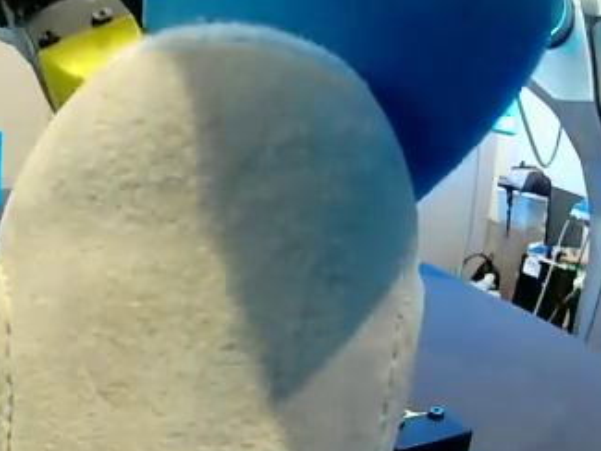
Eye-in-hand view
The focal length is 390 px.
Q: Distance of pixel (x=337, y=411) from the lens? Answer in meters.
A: 0.043 m
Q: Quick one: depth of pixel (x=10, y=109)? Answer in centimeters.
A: 189.6 cm
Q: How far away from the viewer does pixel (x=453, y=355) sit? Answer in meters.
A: 0.249 m
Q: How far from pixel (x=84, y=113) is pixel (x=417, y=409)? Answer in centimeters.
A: 19.8 cm
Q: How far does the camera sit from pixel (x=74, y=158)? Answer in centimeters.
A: 3.9 cm
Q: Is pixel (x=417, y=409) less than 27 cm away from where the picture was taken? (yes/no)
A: Yes
